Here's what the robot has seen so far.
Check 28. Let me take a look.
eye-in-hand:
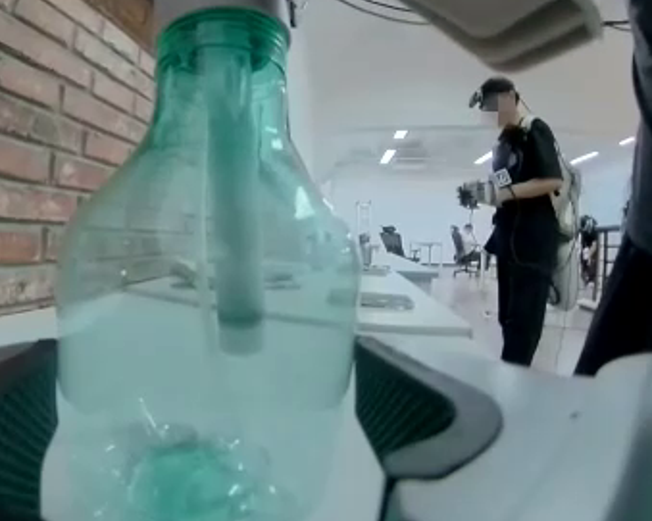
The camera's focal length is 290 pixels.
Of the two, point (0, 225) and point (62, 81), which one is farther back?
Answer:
point (62, 81)
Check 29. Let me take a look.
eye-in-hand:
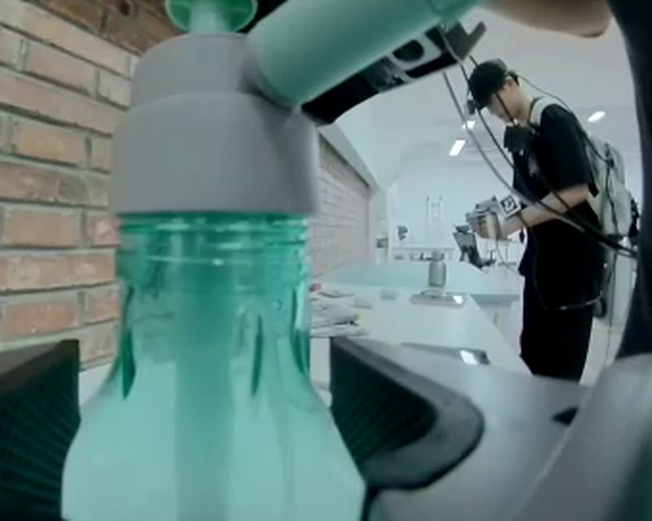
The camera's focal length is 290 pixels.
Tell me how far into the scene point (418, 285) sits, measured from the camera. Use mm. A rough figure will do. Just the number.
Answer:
1234
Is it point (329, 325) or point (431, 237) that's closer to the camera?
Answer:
point (329, 325)
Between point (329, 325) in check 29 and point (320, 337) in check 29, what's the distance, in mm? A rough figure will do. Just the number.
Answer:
50
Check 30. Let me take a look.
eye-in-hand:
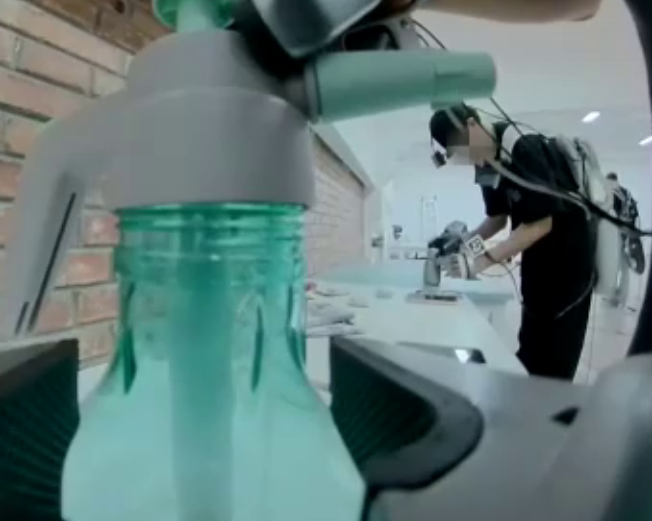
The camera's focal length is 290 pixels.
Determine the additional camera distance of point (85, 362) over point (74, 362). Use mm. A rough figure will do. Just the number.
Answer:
265
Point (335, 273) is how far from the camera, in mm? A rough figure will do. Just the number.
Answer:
1473
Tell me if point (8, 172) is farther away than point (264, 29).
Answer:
Yes
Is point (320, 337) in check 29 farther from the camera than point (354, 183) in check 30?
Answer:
No
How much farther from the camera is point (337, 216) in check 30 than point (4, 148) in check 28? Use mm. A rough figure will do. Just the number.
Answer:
1682
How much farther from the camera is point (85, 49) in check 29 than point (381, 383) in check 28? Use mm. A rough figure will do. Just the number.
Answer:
171
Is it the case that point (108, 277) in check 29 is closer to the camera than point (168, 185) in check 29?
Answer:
No
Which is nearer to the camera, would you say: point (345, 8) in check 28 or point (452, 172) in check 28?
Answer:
point (345, 8) in check 28
